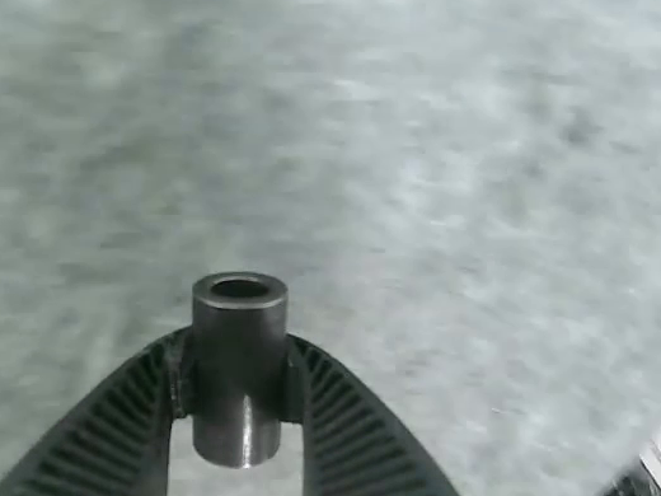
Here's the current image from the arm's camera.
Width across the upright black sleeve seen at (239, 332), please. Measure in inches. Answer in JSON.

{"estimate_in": 0.8}

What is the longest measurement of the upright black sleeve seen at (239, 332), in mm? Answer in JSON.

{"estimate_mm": 41}

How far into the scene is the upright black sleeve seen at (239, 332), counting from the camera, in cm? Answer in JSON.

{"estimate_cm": 11.2}

